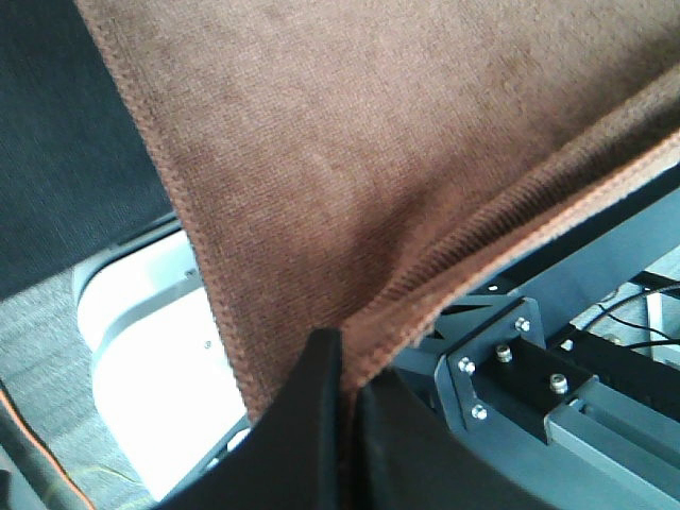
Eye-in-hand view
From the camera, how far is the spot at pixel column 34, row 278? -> Close to 24.4 cm.
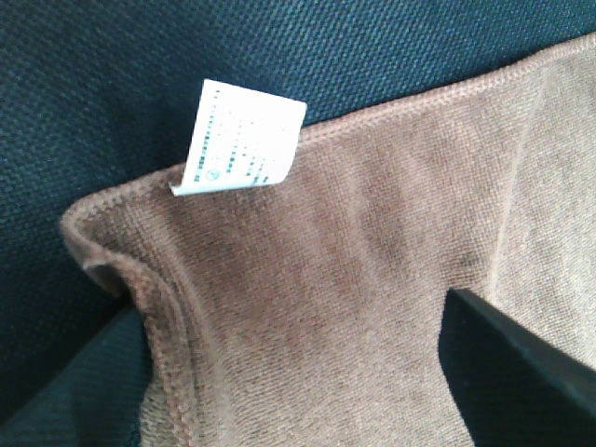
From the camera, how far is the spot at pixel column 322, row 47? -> Close to 12.7 cm.
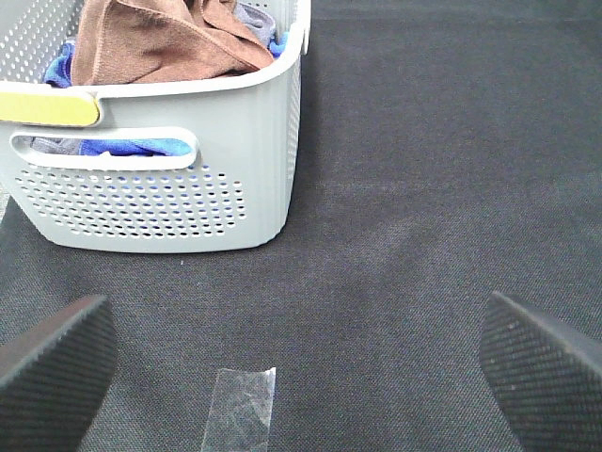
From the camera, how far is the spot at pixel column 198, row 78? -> Close to 46.0 cm.
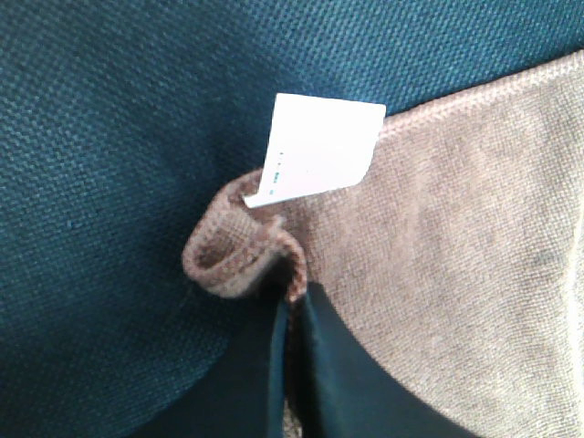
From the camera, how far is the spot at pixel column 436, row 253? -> Close to 12.8 cm.
